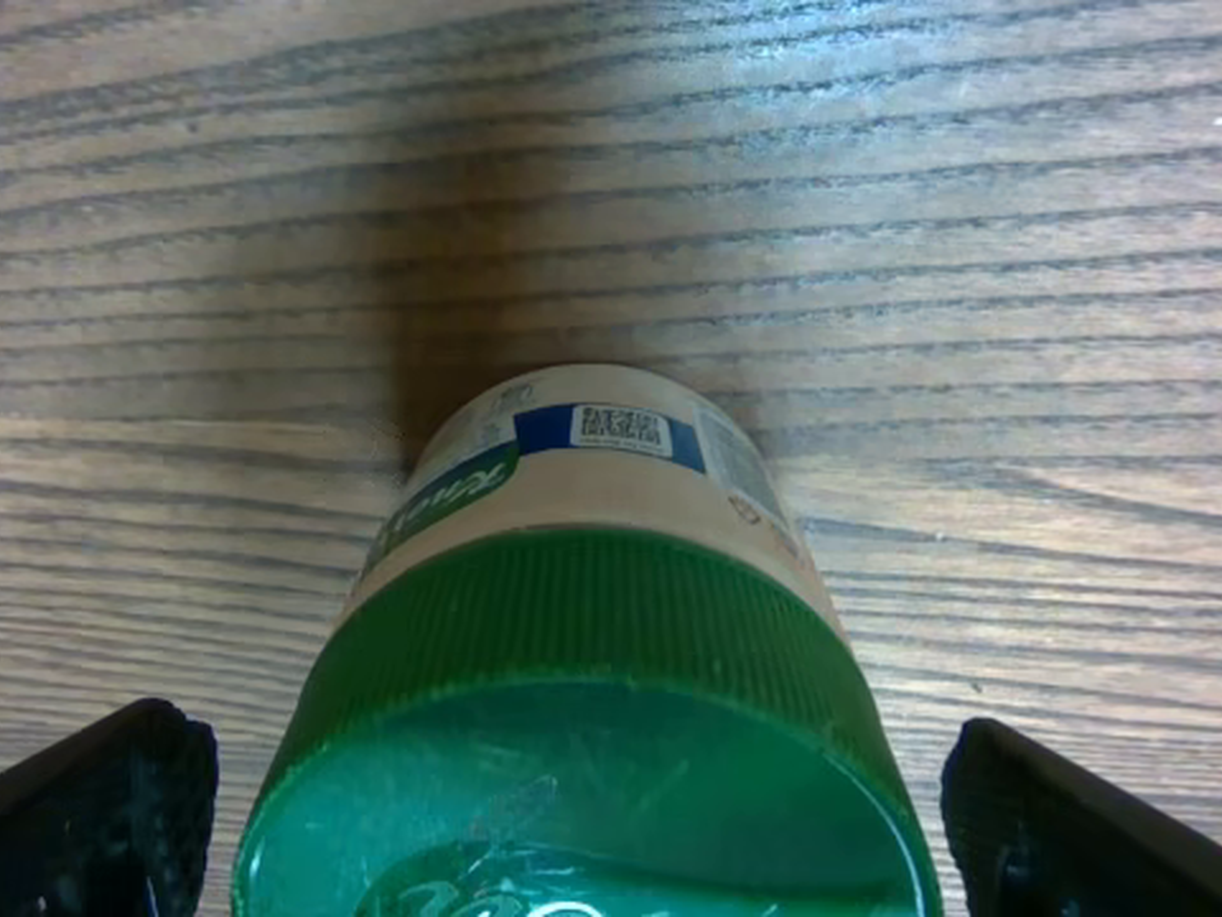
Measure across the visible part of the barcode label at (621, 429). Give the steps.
Physical span ≈ 1.3 cm
Edges: (574, 423), (670, 436)
Span in pixels = √((670 - 574)² + (436 - 423)²) = 97 px
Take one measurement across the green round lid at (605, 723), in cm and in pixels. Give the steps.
Physical span ≈ 5.6 cm
Edges: (291, 723), (877, 723)
Span in pixels = 877 - 291 = 586 px
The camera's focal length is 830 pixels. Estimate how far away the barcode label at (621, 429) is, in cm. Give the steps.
Distance from the camera = focal length · physical span / span in pixels = 830 · 1.3 / 97 = 11.1 cm
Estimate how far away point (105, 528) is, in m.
0.158
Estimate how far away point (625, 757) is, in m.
0.069
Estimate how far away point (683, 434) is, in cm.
11.8
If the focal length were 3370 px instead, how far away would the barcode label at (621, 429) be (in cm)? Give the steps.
Distance from the camera = focal length · physical span / span in pixels = 3370 · 1.3 / 97 = 45.2 cm
